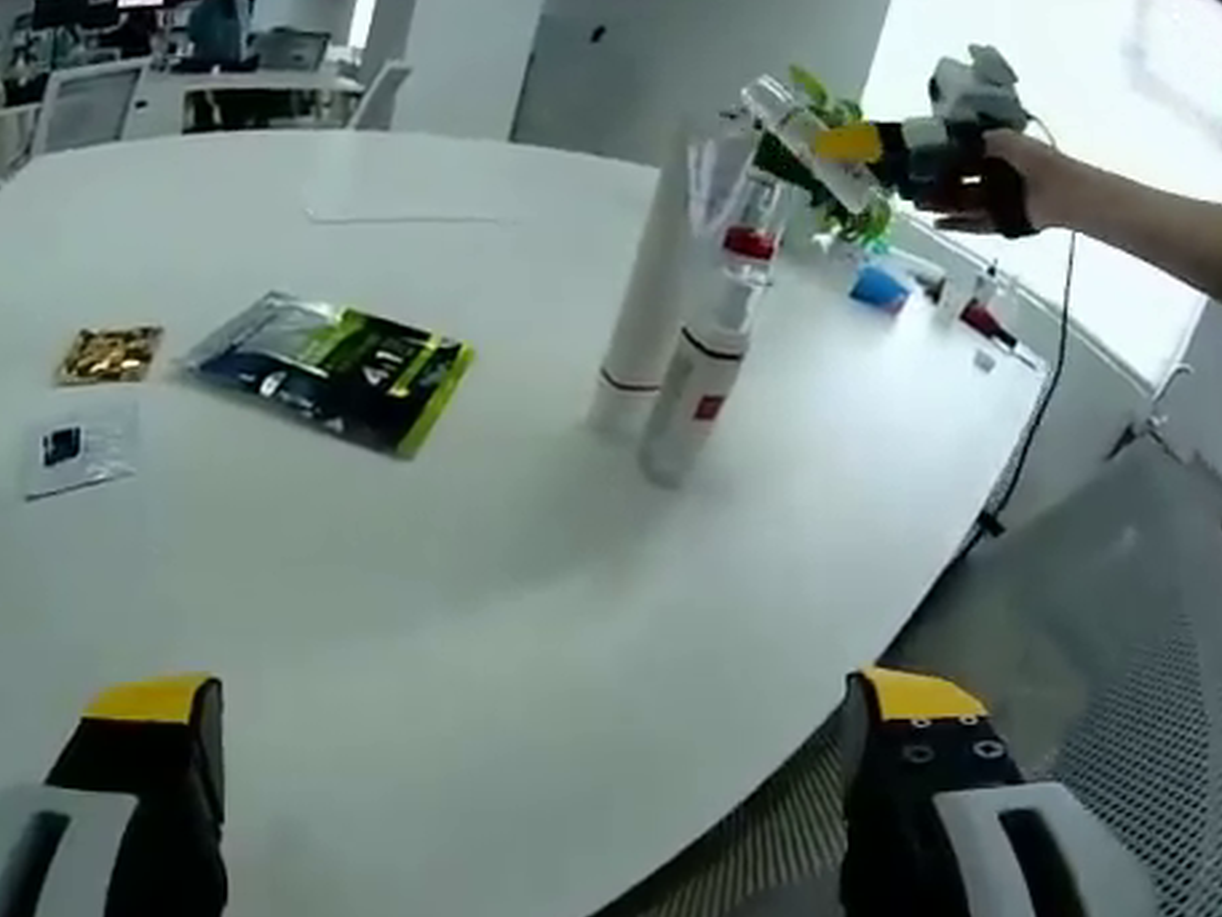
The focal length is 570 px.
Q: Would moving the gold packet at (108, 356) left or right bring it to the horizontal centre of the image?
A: right
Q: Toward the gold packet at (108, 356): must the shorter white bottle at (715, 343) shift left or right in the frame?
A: left
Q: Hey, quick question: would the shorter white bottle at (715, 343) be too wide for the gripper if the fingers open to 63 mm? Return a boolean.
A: false
